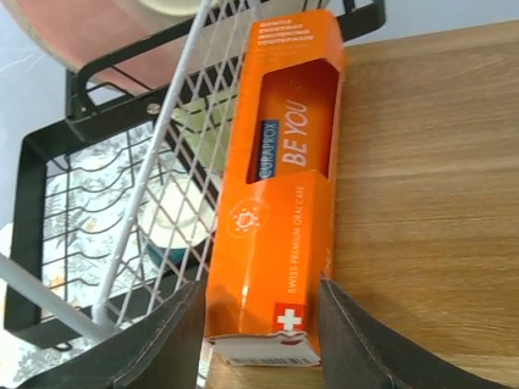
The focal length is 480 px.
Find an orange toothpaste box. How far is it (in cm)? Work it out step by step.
Position in the image: (276, 214)
Endpoints: (223, 180), (333, 194)
Span in pixels = √((333 - 223)² + (194 - 180)²) = 111 px
True span ≈ 4.1 cm
Distance from the camera = focal length × true span / span in pixels = 480 × 4.1 / 111 = 17.7 cm
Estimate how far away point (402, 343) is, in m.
0.10
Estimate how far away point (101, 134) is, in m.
0.29
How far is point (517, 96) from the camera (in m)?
0.20
